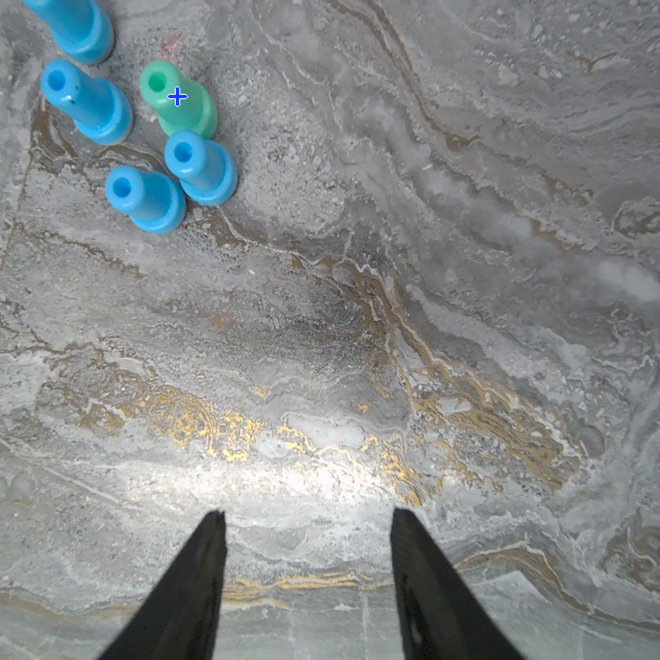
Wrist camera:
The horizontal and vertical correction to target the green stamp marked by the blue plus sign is 5.5 centimetres left and 9.7 centimetres up.
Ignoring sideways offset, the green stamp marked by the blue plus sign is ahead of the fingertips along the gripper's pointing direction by 10.8 centimetres.
